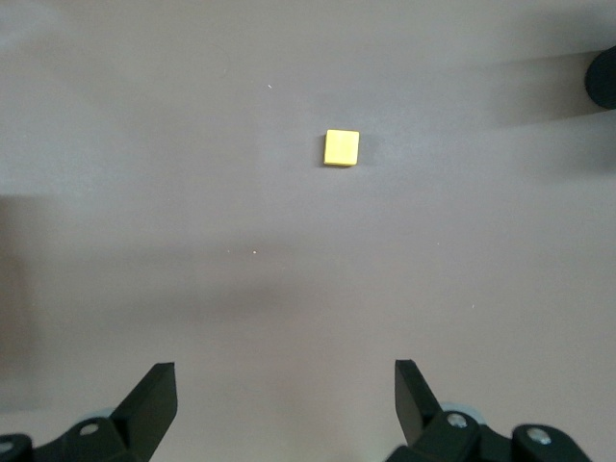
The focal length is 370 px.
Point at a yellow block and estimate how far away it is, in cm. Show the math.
Location: (341, 141)
Endpoints: (340, 164), (342, 130)
Size in the image = sqrt((342 - 340)^2 + (164 - 130)^2) = 34 px
Actual size ≈ 5.2 cm
Distance = focal length * actual size / size in the image = 370 * 5.2 / 34 = 56.6 cm
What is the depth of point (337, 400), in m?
0.672
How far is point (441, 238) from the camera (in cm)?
63.1
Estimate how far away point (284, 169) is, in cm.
62.0
